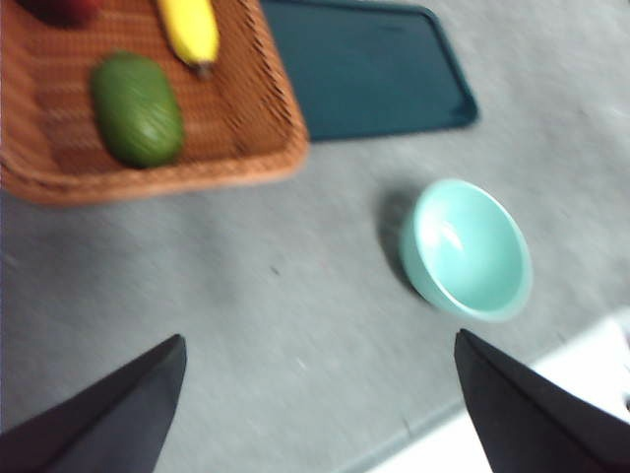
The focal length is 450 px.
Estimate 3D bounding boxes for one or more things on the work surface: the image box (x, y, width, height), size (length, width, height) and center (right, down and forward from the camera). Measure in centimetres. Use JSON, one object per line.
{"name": "mint green cup", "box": [400, 179, 133, 143], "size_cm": [12.2, 12.1, 5.6], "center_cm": [12.5, 1.8, 40.2]}

